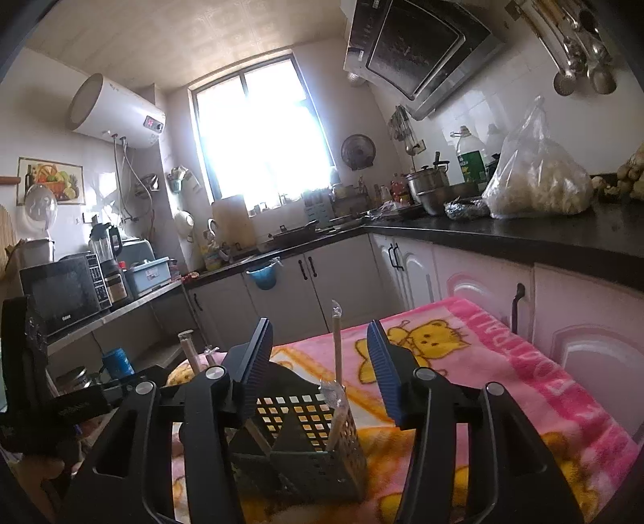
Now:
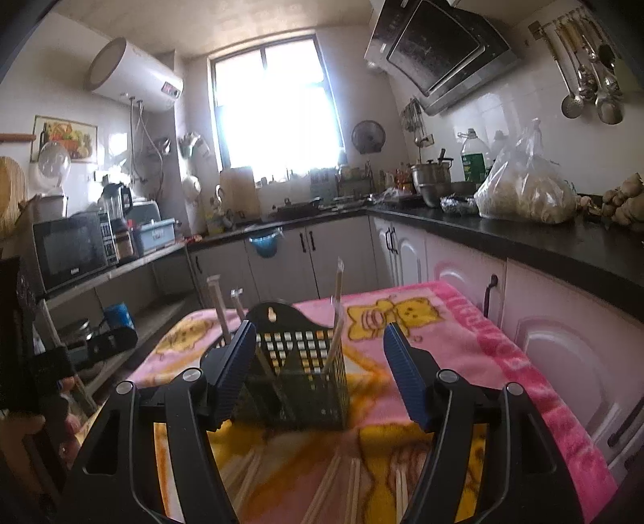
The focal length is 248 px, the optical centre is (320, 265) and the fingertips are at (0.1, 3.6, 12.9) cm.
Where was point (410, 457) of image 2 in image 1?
out of view
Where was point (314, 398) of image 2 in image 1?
[320, 468]
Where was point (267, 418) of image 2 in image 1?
[269, 491]
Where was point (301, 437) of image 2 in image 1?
[310, 512]
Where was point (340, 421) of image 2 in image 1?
[355, 492]
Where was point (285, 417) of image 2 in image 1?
[288, 491]
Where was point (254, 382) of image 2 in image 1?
[245, 459]
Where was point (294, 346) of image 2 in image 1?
[290, 410]
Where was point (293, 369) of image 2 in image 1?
[293, 435]
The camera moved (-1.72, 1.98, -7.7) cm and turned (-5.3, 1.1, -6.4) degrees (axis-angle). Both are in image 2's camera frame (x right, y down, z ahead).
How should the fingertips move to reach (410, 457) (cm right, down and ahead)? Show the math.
Same point in image 1: out of view, so can't triangulate
Estimated depth ~ 19.9 cm
Right of the camera ~ 10.0 cm
Down from the camera ~ 21.4 cm
From the fingertips = (right, down, depth) - fingertips = (10.0, 21.4, 19.9) - (0.1, 3.6, 12.9) = (9.9, 17.8, 7.0) cm
Between the fingers? no
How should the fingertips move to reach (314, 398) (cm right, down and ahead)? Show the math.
Same point in image 1: (320, 468)
Lens distortion: too large to triangulate
Estimated depth ~ 25.4 cm
Right of the camera ~ -0.7 cm
Down from the camera ~ 15.3 cm
From the fingertips = (right, down, depth) - fingertips = (-0.7, 15.3, 25.4) - (0.1, 3.6, 12.9) = (-0.8, 11.7, 12.5) cm
Between the fingers? no
